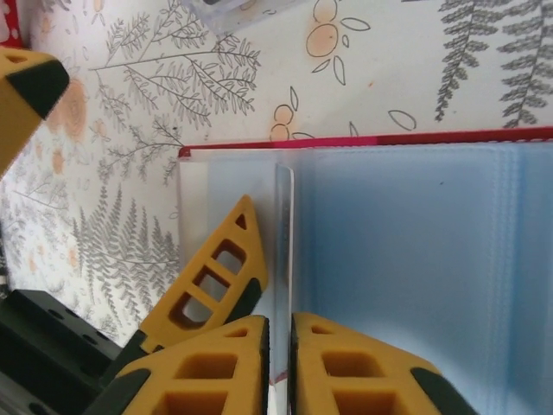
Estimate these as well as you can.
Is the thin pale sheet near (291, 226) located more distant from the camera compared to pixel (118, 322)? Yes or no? No.
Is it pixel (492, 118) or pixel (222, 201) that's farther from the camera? Pixel (222, 201).
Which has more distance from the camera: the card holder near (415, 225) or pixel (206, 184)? Pixel (206, 184).
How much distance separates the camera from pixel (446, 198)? 9.5 centimetres.
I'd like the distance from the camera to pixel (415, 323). 10.2 centimetres.
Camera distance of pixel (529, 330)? 8.4 centimetres.
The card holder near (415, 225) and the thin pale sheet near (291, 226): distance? 4.6 centimetres.
